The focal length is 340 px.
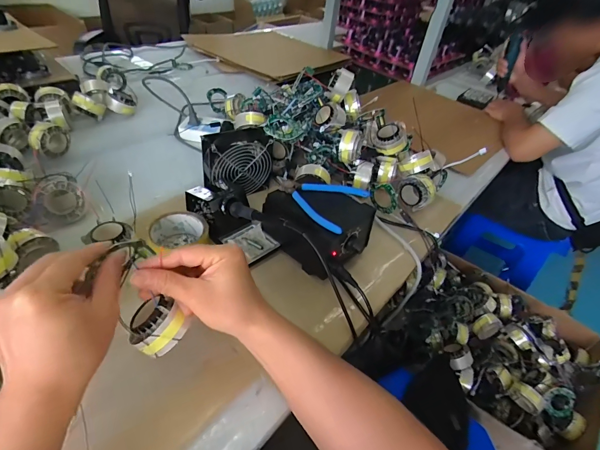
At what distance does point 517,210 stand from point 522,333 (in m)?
0.413

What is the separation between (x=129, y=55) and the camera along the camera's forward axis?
1.185 metres

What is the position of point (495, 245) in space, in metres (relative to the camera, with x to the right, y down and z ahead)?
(0.821, 0.086, 1.422)

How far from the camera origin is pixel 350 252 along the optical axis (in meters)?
0.500

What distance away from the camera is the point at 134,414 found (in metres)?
0.386

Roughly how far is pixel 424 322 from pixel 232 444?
25.80 inches

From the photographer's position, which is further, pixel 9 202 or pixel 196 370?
pixel 9 202

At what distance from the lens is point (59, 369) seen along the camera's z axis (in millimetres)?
251

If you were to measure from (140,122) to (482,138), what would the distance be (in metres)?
0.981

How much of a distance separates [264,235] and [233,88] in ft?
2.348

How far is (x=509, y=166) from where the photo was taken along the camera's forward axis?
0.965 meters

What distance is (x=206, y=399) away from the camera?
0.418 meters

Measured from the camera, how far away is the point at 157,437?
0.388 meters

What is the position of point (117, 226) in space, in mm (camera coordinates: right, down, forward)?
(-267, 2, 497)

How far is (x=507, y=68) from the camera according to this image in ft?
3.502

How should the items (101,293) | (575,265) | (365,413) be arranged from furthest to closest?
(575,265) → (365,413) → (101,293)

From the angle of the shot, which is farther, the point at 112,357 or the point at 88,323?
the point at 112,357

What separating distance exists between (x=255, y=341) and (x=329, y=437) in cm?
12.6

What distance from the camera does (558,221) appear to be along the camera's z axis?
1.038 meters

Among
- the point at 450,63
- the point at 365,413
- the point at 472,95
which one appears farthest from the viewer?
the point at 450,63

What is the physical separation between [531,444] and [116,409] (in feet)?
2.544

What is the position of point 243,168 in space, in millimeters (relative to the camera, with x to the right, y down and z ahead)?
(-101, -102, 605)

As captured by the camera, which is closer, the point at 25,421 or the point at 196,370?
the point at 25,421
